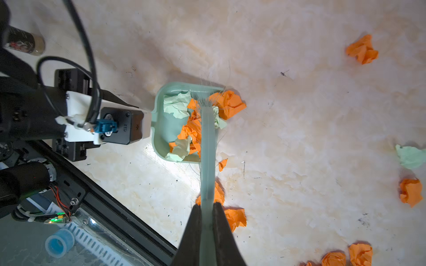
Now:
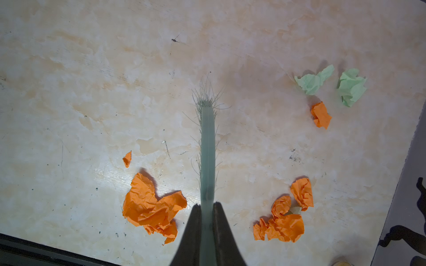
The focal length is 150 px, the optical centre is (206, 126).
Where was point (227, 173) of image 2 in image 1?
[291, 210]
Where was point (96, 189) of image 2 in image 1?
[176, 180]
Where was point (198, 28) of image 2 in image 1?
[310, 69]
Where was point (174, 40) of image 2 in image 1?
[282, 73]
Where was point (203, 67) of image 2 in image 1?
[301, 107]
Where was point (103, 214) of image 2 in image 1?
[175, 202]
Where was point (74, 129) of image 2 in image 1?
[174, 126]
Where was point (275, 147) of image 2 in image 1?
[347, 205]
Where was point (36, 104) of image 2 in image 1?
[151, 96]
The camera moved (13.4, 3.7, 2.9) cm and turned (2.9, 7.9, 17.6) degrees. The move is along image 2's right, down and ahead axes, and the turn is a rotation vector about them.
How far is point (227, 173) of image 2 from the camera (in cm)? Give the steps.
In image 1: (291, 210)
Lens distortion: small, but non-square pixels can throw off triangulation
Estimated depth ≈ 29.9 cm
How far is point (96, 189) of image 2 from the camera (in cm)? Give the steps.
In image 1: (176, 180)
Lens distortion: small
With the camera's turn undone = (176, 180) rotated by (-2.9, -7.9, -17.6) degrees = (173, 201)
Shift in x = 173 - 96 = 77 px
Pixels from centre = 173 - 206 = -33 px
Depth = (focal length · move right - pixels from centre · move ahead) / shift = (150 · 13.4 - (-33) · 2.9) / 77 = (2010 - (-95.7)) / 77 = 2105.7 / 77 = 27.3 cm
